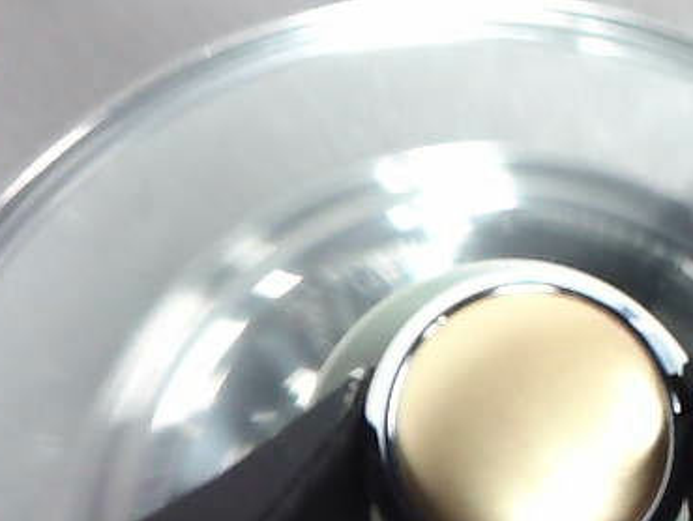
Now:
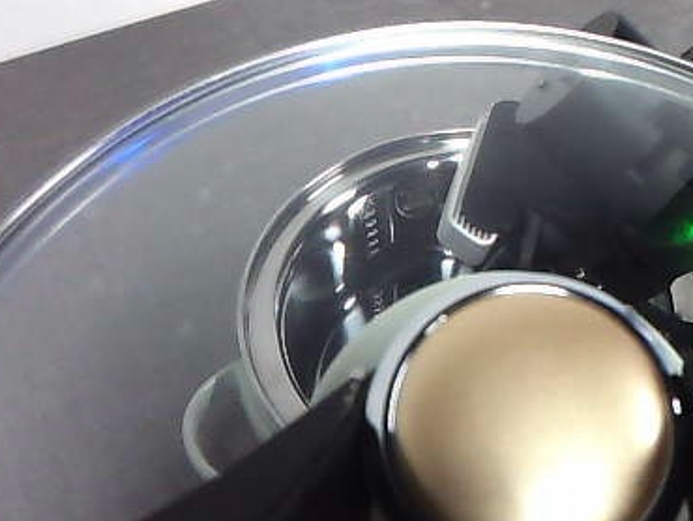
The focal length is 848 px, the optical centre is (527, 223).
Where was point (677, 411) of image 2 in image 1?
on the gripper
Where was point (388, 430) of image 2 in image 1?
moved
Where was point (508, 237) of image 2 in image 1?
out of view
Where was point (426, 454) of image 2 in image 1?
moved
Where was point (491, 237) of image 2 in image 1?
out of view
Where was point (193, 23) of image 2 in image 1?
out of view
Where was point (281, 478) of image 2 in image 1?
on the gripper
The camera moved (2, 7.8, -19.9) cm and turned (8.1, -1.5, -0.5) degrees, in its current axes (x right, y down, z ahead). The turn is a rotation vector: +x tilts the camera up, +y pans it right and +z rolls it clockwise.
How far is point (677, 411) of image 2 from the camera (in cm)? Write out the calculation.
Match in image 1: it moves with the camera, so can't triangulate
Estimated depth ≈ 11.7 cm
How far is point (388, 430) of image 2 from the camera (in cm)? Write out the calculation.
Match in image 1: it moved, so can't triangulate
Estimated depth ≈ 10.9 cm
